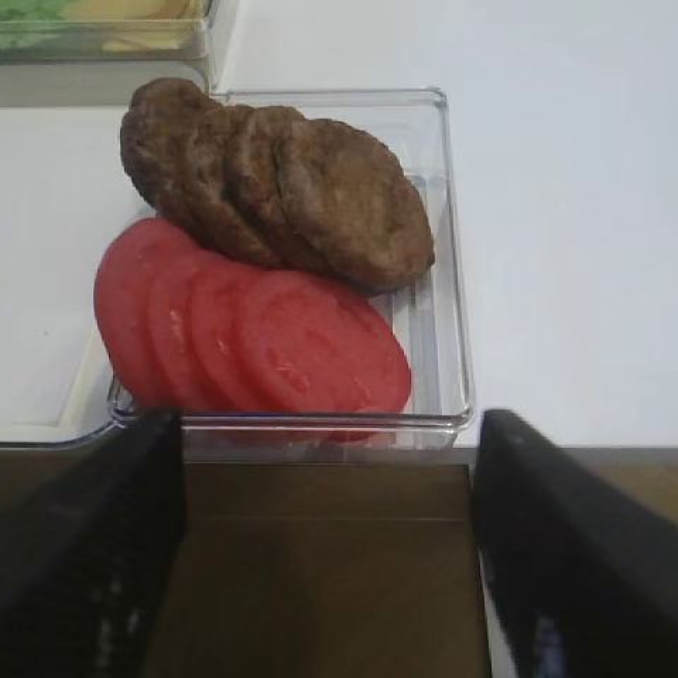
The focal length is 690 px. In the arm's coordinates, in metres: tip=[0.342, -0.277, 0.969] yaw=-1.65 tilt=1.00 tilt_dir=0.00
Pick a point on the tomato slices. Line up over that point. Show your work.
Tomato slices: pixel (259, 332)
Going straight down, the gripper lands at: (376, 636)
Gap right in the image ≈ -0.040 m
Gap up in the image ≈ 0.102 m
Image right, in the arm's axes = (cos(yaw), sin(yaw)) = (cos(-1.65), sin(-1.65)) = (-0.079, -0.997)
Image up, in the arm's axes = (-sin(yaw), cos(yaw)) = (0.997, -0.079)
Move = gap right * image right + gap up * image up = -0.040 * (-0.079, -0.997) + 0.102 * (0.997, -0.079) = (0.105, 0.032) m
Goal = tip + move = (0.342, -0.277) + (0.105, 0.032) = (0.447, -0.245) m
Distance to move = sqrt(0.105^2 + 0.032^2) = 0.110 m
Lined up before moving (within 0.02 m)? 0.110 >= 0.02, so no
